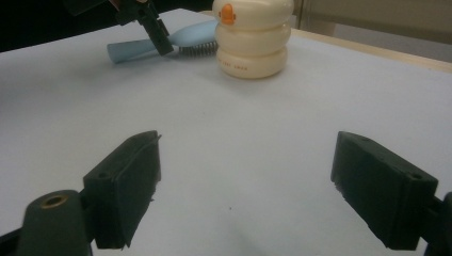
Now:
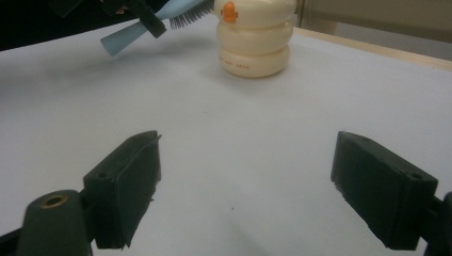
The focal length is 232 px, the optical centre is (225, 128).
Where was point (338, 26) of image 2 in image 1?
[337, 27]
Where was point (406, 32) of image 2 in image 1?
[404, 33]
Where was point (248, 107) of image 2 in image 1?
[247, 108]
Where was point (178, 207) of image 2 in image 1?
[177, 207]
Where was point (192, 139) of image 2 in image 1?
[191, 139]
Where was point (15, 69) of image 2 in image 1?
[15, 71]
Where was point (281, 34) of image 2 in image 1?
[279, 36]
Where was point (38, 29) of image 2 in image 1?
[38, 31]
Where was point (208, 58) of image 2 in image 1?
[207, 59]
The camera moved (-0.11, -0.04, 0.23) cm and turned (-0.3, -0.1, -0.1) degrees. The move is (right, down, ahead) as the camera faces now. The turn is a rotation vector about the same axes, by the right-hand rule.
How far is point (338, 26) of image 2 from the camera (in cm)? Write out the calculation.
Match in image 1: (337, 27)
Lens distortion: small
Corrected for the turn = (337, 27) rotated by (0.3, 0.1, 0.1) degrees = (338, 26)
Parallax in x = 338 − 338 = 0 px, too small to triangulate
Depth by eye ≈ 155.0 cm
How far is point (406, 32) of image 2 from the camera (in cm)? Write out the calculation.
Match in image 1: (404, 33)
Lens distortion: small
Corrected for the turn = (404, 33) rotated by (0.3, 0.1, 0.1) degrees = (405, 32)
Parallax in x = 405 − 406 = -1 px, too small to triangulate
Depth by eye ≈ 132.5 cm
